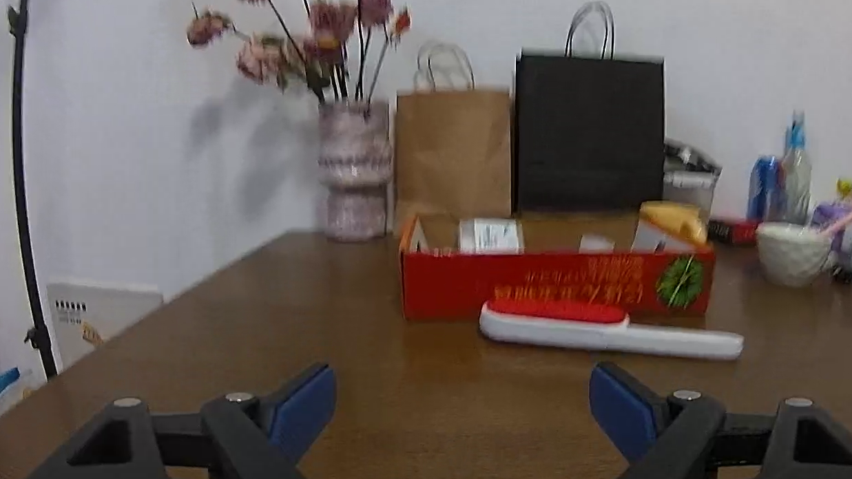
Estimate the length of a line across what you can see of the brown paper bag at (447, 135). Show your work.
Real size: about 20.9 cm
Edge pixels: (395, 135), (510, 135)
Apparent size = 510 - 395 = 115 px
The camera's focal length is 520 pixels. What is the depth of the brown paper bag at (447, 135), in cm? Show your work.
Distance from the camera = focal length * real size / apparent size = 520 * 20.9 / 115 = 94.5 cm
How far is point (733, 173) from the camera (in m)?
0.953
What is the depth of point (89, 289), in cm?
104.3
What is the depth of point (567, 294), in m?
0.504
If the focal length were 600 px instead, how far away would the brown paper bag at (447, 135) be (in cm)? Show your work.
Distance from the camera = focal length * real size / apparent size = 600 * 20.9 / 115 = 109.0 cm
